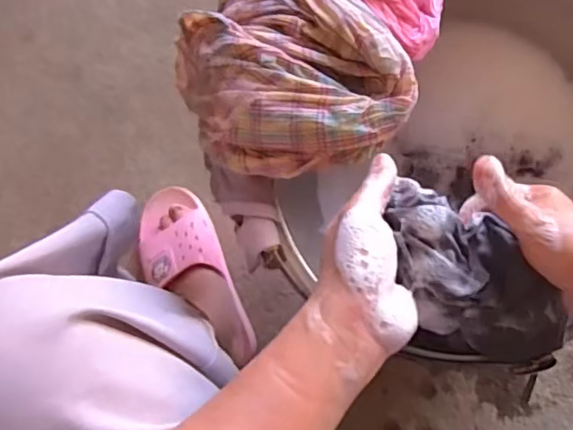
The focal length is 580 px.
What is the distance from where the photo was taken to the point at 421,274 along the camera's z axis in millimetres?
352

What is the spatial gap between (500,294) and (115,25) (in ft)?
2.261

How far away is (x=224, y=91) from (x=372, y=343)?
0.210 meters

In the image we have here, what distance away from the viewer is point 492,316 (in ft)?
1.257

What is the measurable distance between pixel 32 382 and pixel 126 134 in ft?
1.884

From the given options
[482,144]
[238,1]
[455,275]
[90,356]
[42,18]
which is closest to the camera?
[90,356]

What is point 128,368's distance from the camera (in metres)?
0.338

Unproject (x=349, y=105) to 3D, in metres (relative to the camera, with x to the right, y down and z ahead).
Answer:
(0.045, -0.076, 0.399)

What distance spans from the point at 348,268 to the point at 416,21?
0.225 meters

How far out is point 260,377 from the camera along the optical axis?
1.019 feet

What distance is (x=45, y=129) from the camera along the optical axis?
2.837ft

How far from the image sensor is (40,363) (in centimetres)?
30.3

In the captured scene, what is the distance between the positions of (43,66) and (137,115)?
16.9 centimetres

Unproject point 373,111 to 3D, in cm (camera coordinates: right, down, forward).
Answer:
(6.2, -7.2, 40.1)

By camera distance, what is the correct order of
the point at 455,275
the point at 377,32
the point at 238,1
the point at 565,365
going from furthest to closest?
the point at 565,365, the point at 238,1, the point at 377,32, the point at 455,275

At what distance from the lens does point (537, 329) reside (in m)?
0.381

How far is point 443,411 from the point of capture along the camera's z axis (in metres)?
0.676

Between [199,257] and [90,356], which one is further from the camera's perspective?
[199,257]

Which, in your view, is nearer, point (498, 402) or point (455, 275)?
point (455, 275)

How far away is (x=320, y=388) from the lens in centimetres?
31.1

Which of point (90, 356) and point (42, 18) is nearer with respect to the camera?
point (90, 356)

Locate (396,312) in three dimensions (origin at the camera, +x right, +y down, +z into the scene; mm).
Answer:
(64, 56, 330)

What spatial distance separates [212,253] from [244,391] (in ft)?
1.393
